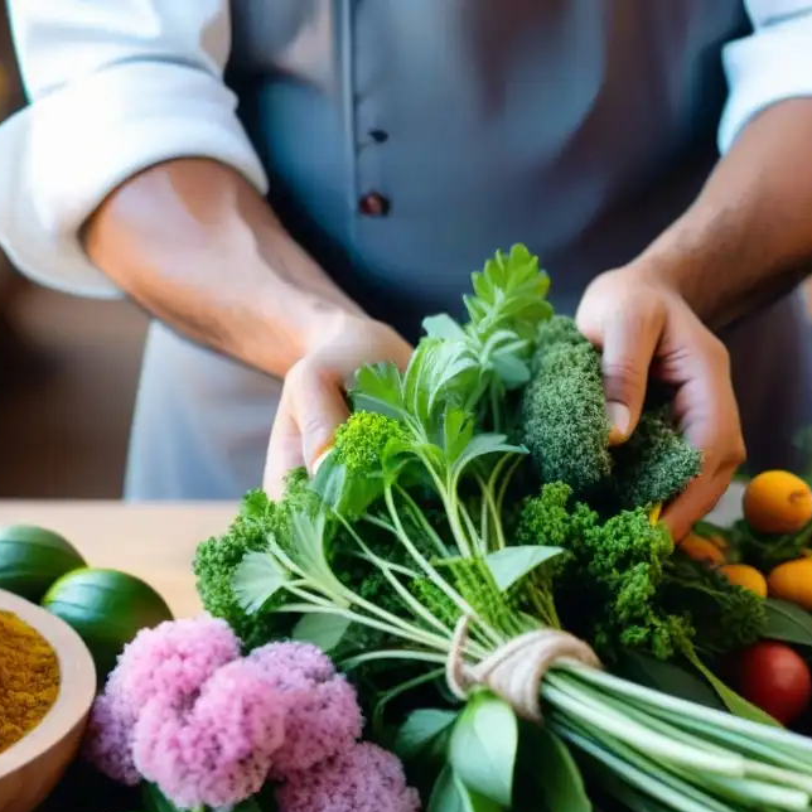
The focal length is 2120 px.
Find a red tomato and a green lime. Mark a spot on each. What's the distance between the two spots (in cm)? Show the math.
Red tomato: at (776, 680), depth ≈ 98.3 cm
Green lime: at (14, 559), depth ≈ 102.7 cm
Offset across the image ≈ 36.8 cm
Depth offset = 102.7 − 98.3 = 4.4 cm
Total distance = √(offset across the image² + depth offset²) = √(36.8² + 4.4²) = 37.1 cm
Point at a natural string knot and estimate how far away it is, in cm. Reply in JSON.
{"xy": [515, 665], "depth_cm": 88.6}
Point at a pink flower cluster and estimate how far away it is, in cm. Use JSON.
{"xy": [257, 744], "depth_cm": 86.7}
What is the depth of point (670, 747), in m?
0.87
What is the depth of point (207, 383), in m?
1.33
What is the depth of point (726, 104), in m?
1.26
